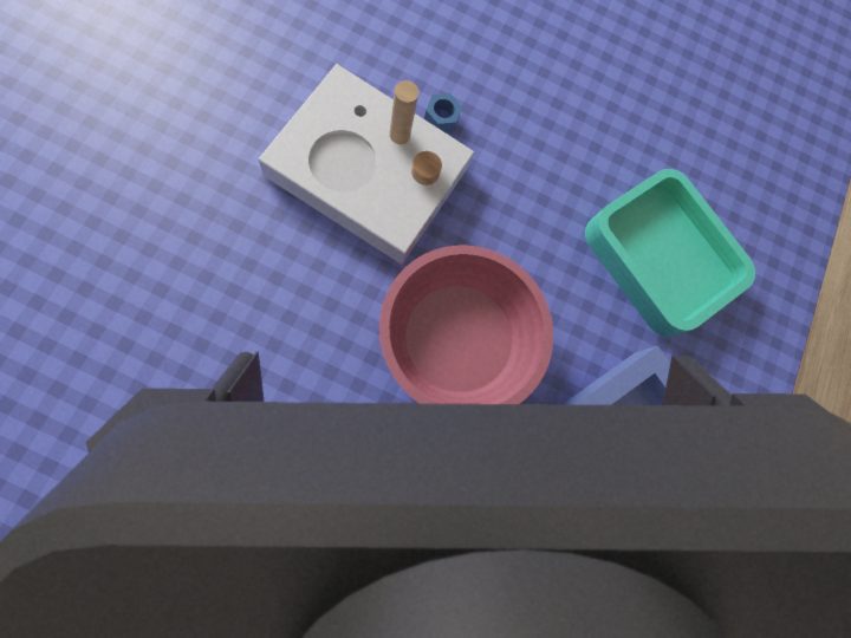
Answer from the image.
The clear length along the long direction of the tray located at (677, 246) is 0.062 m.
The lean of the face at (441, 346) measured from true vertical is 90 degrees.
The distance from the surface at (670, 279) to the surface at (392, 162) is 0.147 m.
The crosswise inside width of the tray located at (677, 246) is 0.048 m.
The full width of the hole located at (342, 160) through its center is 0.031 m.
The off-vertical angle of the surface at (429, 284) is 34 degrees.
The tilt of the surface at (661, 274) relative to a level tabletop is 0 degrees.
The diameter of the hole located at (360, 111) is 0.006 m.
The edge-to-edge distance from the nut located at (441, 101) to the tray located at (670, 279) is 0.082 m.
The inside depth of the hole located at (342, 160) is 0.003 m.
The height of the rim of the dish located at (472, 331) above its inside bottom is 0.019 m.
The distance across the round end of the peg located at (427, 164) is 0.013 m.
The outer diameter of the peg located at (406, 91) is 0.010 m.
